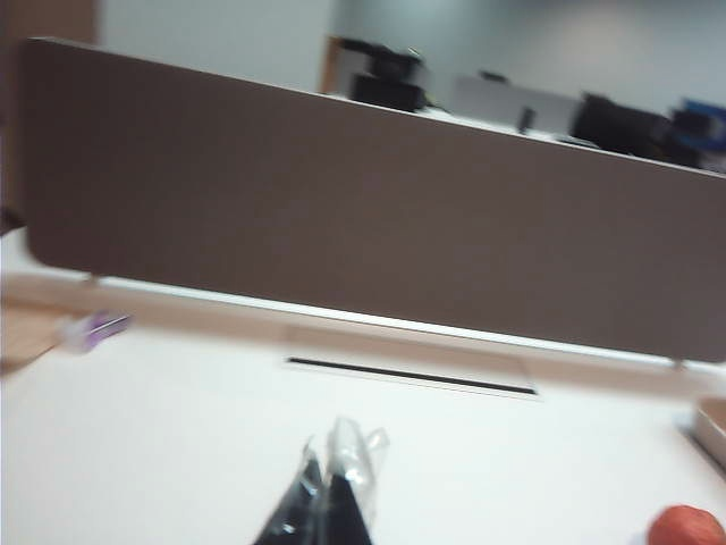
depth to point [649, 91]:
406.9 cm.
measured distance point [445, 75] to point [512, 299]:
389.6 cm.
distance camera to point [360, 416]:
64.6 cm.
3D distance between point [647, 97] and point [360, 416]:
437.0 cm.
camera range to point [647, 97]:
408.8 cm.
